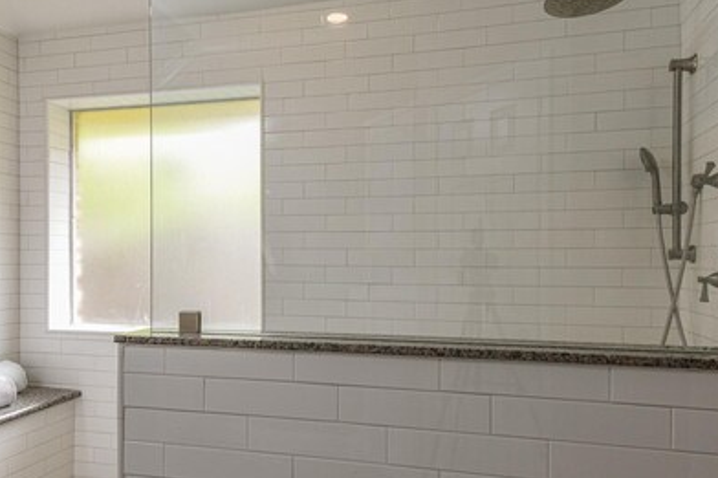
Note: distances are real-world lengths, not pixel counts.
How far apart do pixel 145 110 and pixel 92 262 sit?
2.81 feet

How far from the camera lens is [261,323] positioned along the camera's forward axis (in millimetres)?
1318

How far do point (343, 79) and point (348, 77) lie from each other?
22 mm

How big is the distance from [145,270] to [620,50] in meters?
2.31

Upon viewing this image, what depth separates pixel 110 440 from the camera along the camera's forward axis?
2657 millimetres

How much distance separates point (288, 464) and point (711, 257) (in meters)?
1.23

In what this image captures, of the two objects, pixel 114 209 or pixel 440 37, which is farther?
pixel 114 209

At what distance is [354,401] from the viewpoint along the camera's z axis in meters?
1.09

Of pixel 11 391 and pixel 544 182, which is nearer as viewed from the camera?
pixel 544 182

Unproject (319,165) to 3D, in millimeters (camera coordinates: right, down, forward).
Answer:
(-147, -264, 2000)

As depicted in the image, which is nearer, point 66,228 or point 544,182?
point 544,182

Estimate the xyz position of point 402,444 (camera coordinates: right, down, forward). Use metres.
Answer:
(0.08, 0.41, 1.06)

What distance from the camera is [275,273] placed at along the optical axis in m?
1.63

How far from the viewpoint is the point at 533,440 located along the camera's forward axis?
3.30 feet

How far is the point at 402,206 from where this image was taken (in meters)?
1.78

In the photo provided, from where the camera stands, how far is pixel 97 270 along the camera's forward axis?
9.37 feet

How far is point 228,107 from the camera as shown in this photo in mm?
2061

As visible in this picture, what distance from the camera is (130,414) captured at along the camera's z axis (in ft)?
3.95

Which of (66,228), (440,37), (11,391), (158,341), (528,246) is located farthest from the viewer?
(66,228)

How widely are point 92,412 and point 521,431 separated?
2.41m

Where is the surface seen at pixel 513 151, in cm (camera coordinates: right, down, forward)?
(47, -26, 170)

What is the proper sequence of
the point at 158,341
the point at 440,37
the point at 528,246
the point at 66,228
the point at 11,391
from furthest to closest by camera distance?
1. the point at 66,228
2. the point at 11,391
3. the point at 440,37
4. the point at 528,246
5. the point at 158,341

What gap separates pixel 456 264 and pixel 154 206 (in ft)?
2.86
